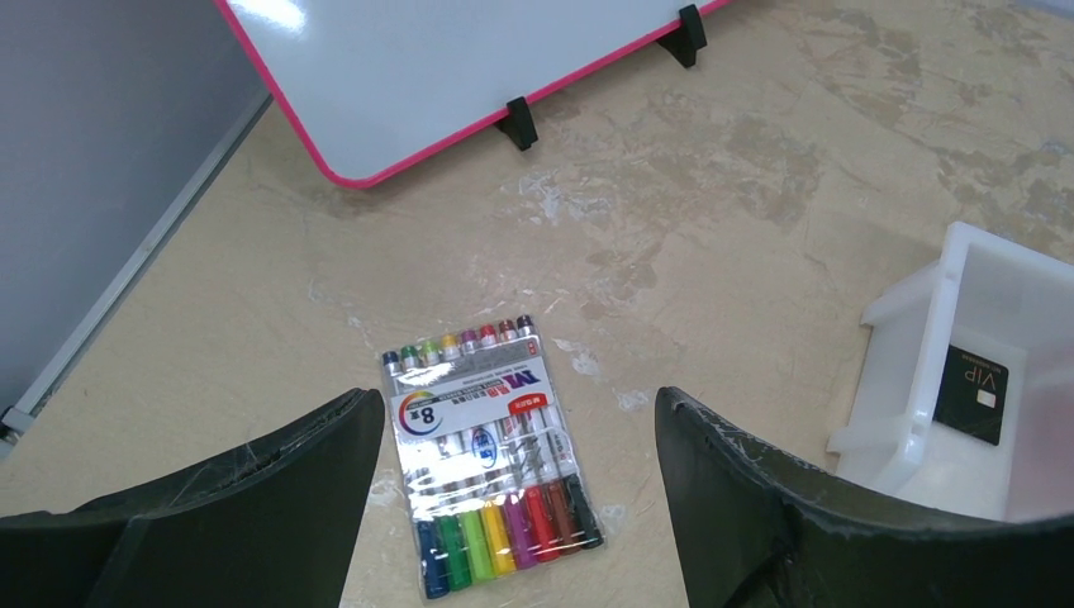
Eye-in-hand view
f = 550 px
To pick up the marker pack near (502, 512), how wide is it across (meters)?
0.096m
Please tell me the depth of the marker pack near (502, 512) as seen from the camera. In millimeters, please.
300mm
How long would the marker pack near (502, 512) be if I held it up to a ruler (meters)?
0.140m
